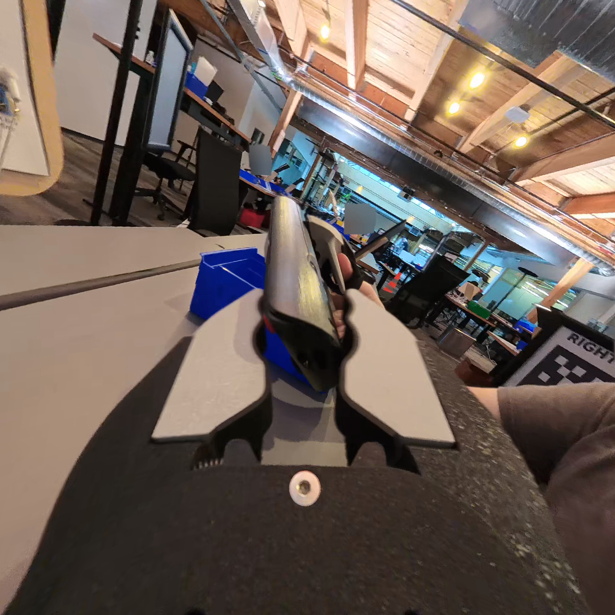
Which has more distance from the camera: the surface at (569, 433) or the surface at (22, 34)? -> The surface at (569, 433)
depth of the surface at (360, 35)
No need to be exact. Say it as you would aloud. -> Three hundred eighty-four centimetres
How far away from the viewer does the surface at (503, 26) sit? No need to be exact. Say it as you would aloud. -> One hundred eighty-one centimetres
Looking at this photo, what's the depth of the surface at (579, 86)? No need to be exact. Say it as you would aloud. -> Two hundred ninety-six centimetres
